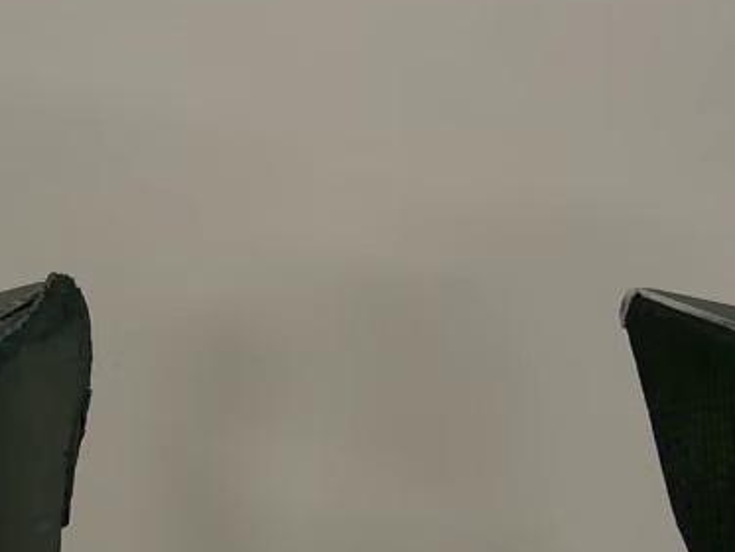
From the viewpoint of this photo, point (674, 318) is nine centimetres away.
The z-distance from the camera to point (73, 371) is nine centimetres.
The distance from the camera to point (46, 347) is eight centimetres.
